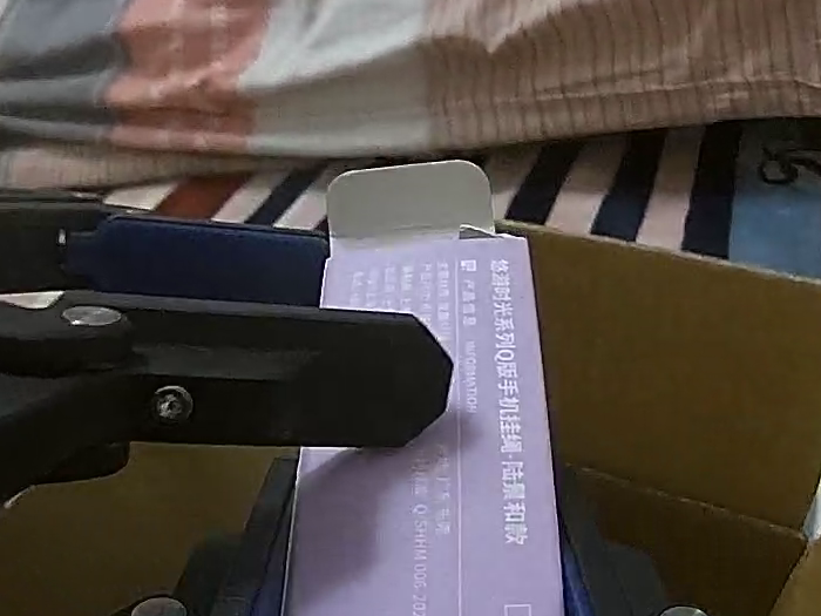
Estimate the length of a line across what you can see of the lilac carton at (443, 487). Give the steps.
True size ≈ 3.7 cm
Edge pixels: (301, 474), (555, 498)
Size in pixels = sqrt((555 - 301)^2 + (498 - 474)^2) = 255 px
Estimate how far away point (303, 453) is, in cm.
10.6
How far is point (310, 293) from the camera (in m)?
0.15
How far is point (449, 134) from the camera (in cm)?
52.9
